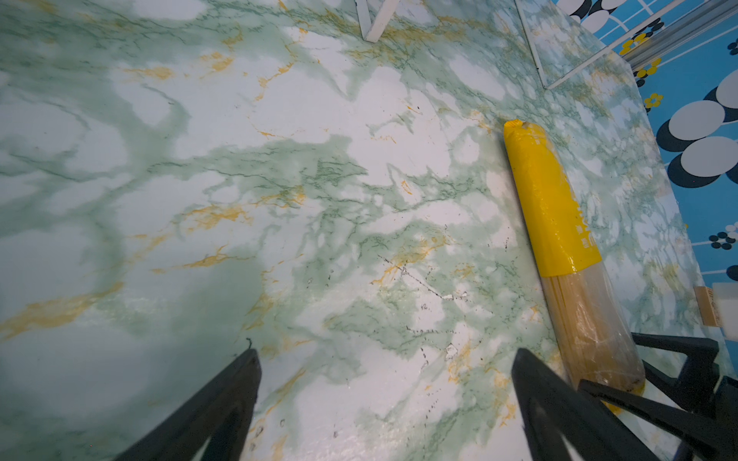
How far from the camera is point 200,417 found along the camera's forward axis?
0.07m

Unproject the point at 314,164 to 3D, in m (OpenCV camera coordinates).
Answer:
(-0.048, -0.032, 0.175)

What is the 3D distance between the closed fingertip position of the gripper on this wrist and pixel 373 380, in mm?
79

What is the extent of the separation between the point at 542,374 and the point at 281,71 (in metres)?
0.21

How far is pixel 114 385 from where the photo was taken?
109 millimetres

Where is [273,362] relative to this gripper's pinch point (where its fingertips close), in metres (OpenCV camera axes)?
(-0.059, 0.023, 0.043)

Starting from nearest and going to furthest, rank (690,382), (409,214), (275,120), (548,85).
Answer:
(275,120) → (409,214) → (690,382) → (548,85)

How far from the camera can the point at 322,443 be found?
0.14 m

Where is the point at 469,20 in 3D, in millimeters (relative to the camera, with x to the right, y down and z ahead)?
(102, -220, 314)

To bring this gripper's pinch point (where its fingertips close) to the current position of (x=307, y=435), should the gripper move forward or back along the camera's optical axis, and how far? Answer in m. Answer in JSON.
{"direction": "forward", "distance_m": 0.042}

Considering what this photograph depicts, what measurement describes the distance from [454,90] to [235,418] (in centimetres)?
28.4

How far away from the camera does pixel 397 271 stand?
7.28 inches

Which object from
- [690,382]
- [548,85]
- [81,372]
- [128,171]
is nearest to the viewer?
[81,372]

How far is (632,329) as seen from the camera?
319mm

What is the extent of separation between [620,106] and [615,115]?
44 mm

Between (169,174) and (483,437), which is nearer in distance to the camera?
(169,174)

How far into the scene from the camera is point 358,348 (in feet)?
0.52

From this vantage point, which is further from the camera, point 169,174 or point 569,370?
point 569,370

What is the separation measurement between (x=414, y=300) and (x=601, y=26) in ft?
2.42

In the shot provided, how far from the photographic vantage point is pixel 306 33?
0.645 ft

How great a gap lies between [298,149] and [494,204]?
18.6 centimetres

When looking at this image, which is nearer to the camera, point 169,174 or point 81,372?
point 81,372

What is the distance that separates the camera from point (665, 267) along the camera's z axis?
0.41 metres

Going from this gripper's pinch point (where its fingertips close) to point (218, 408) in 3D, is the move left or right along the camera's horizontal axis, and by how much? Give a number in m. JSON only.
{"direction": "left", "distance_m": 0.047}

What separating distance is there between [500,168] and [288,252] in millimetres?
223

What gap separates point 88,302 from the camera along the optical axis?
11.0 centimetres

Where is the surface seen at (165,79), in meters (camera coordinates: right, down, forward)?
(-0.124, -0.070, 0.144)
